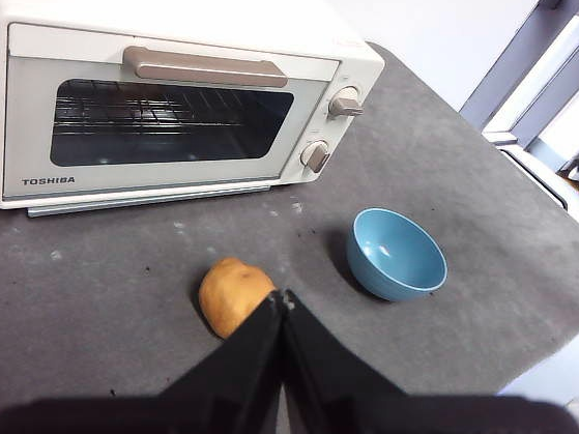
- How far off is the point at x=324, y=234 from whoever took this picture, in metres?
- Somewhere near 0.591 metres.
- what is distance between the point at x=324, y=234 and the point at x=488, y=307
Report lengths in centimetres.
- ~23.7 centimetres
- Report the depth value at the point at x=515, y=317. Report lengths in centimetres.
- About 63.1 centimetres.
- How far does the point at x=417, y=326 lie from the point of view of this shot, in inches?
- It's roughly 21.4 inches from the lens.
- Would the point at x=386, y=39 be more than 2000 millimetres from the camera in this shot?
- no
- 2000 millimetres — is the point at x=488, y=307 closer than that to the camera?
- yes
